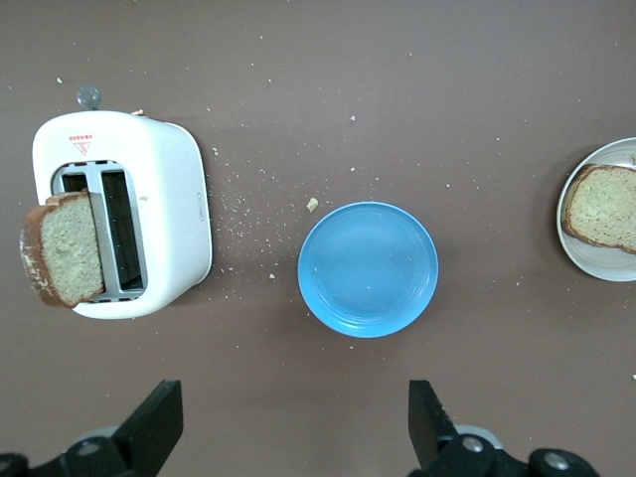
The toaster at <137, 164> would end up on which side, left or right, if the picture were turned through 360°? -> Left
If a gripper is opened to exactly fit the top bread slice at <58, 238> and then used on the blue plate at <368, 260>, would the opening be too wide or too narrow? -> Too narrow
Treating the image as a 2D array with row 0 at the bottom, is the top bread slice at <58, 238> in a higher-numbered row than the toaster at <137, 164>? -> No
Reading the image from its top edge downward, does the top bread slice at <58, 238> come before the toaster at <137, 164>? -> No
